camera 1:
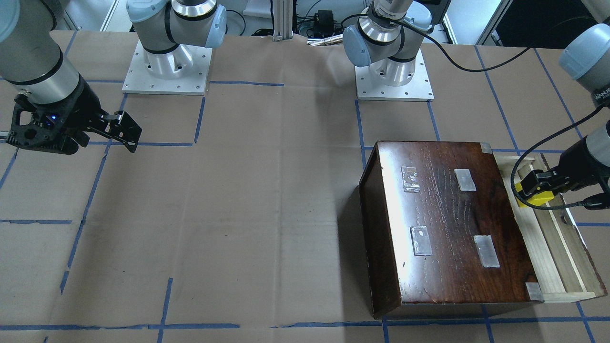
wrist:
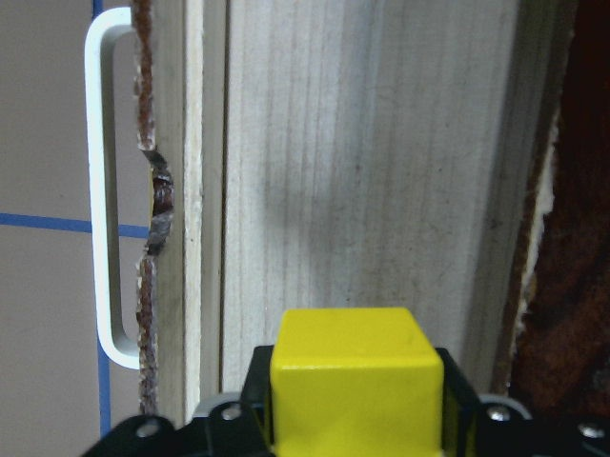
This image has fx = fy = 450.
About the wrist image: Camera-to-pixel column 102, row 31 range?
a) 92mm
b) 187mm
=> b) 187mm
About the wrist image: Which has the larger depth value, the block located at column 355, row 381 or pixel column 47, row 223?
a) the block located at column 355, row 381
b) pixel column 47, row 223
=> b) pixel column 47, row 223
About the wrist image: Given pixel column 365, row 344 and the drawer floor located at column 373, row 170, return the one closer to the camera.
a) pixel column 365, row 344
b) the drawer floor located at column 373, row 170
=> a) pixel column 365, row 344
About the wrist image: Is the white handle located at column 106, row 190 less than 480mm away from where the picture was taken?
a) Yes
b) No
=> a) Yes
